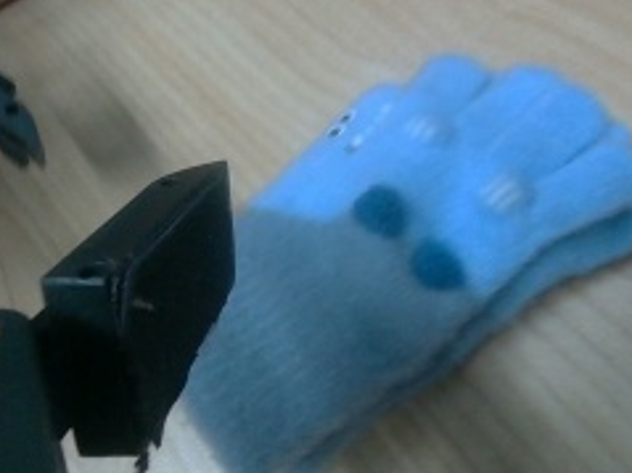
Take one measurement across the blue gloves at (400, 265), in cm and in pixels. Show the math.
Real span: about 6.9 cm
Edge pixels: (316, 144), (464, 356)
Span in the image = sqrt((464 - 316)^2 + (356 - 144)^2) = 259 px
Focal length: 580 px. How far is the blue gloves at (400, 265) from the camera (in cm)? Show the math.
Distance from the camera = focal length * real span / span in the image = 580 * 6.9 / 259 = 15.5 cm
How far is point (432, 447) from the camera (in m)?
0.14
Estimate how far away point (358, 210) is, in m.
0.14
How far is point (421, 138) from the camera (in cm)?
15.3
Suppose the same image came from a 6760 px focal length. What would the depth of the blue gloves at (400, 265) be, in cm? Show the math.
Distance from the camera = focal length * real span / span in the image = 6760 * 6.9 / 259 = 180.1 cm
